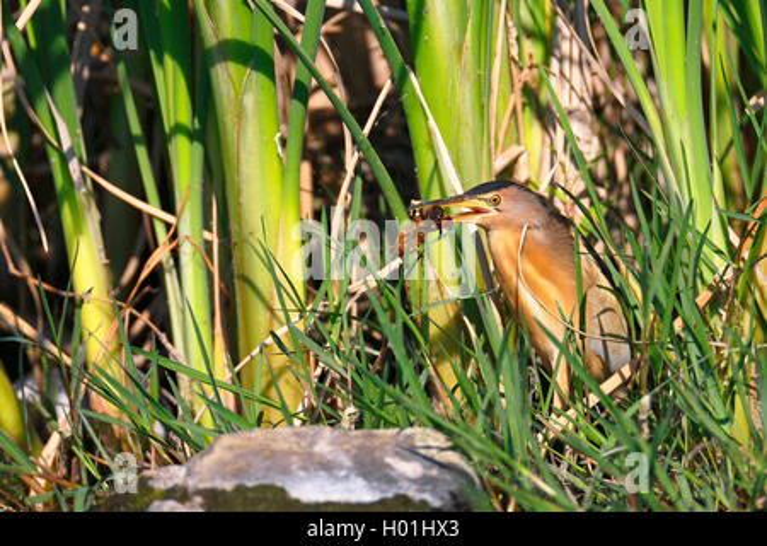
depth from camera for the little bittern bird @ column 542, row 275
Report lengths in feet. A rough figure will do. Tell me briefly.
4 feet, roughly.

